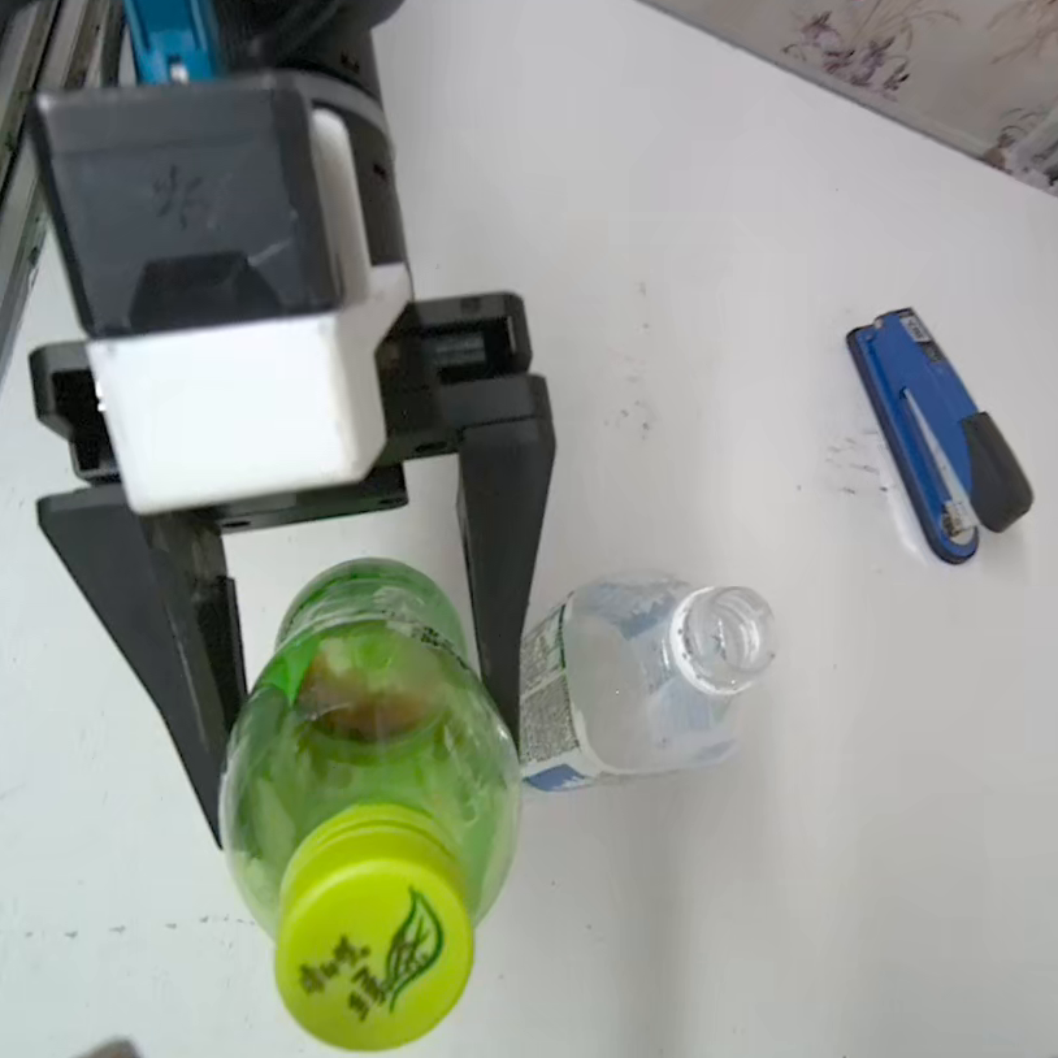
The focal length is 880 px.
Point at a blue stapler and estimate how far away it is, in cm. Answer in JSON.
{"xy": [961, 473], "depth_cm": 53.1}
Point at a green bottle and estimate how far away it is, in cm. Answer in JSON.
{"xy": [372, 793], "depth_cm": 14.7}
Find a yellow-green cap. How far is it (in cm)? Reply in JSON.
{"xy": [372, 955], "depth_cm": 12.7}
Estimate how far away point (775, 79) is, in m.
0.616
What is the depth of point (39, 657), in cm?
35.4
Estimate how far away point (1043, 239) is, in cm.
69.1
